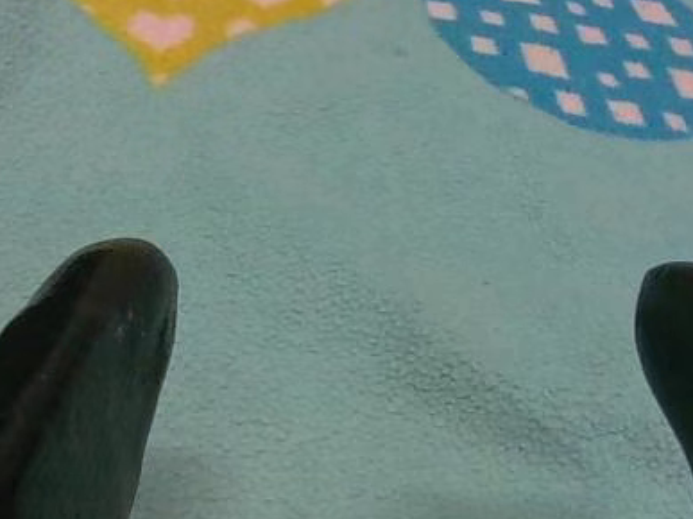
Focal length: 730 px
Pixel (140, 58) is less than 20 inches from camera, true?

yes

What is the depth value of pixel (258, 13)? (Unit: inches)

9.6 inches

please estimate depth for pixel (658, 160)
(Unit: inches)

9.5 inches

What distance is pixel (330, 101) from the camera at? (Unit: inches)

8.8 inches

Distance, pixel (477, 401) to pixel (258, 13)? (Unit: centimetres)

15.3 centimetres

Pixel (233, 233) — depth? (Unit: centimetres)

18.2 centimetres

